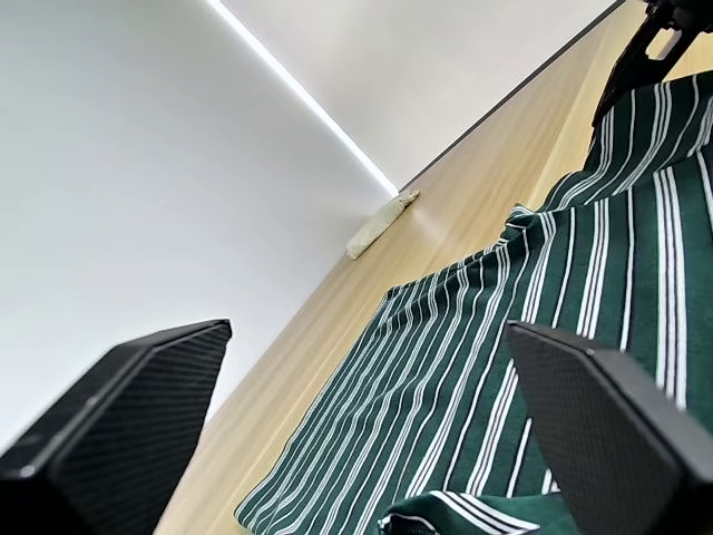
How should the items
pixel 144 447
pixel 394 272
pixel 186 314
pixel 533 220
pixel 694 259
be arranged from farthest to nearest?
pixel 186 314 > pixel 394 272 > pixel 533 220 > pixel 694 259 > pixel 144 447

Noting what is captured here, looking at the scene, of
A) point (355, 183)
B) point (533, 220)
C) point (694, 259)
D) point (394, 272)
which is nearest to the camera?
point (694, 259)

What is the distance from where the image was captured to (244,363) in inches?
30.16

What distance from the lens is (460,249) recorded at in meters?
0.418

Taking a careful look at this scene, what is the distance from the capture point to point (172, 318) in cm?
69.4

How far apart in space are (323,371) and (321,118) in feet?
2.666

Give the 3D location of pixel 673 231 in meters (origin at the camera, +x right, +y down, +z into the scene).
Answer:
(0.167, -0.031, 0.179)

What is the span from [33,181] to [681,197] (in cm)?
89.9

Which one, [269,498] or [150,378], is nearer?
[150,378]

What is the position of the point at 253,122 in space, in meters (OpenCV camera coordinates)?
(-0.278, -0.436, 0.876)

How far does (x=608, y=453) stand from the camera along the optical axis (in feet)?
0.202

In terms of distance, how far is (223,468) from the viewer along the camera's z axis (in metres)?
0.477

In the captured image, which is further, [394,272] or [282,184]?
[282,184]

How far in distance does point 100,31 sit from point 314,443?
0.979m

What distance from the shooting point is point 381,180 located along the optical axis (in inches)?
41.51

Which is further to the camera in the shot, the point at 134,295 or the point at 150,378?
the point at 134,295

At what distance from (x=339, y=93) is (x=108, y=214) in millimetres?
666

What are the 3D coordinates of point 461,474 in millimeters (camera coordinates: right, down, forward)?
(54, 98, 181)

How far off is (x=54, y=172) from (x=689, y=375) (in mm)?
903

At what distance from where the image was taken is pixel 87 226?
0.640 m

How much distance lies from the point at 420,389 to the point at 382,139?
903 mm

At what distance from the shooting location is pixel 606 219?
22.3 cm

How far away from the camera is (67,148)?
650 mm
